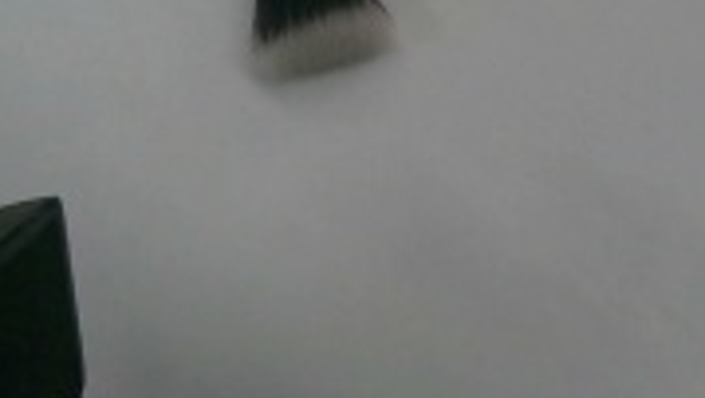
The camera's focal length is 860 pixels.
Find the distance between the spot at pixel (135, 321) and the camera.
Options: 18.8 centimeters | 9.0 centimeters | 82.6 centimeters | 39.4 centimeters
18.8 centimeters
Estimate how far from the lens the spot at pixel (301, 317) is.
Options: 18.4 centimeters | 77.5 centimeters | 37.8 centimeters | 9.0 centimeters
18.4 centimeters
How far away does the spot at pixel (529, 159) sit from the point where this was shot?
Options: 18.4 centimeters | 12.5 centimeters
18.4 centimeters
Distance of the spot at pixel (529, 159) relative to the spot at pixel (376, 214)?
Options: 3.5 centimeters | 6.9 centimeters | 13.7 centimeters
3.5 centimeters
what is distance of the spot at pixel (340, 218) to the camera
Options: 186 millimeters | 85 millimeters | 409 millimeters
186 millimeters
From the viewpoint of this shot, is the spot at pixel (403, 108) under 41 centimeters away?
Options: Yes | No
Yes
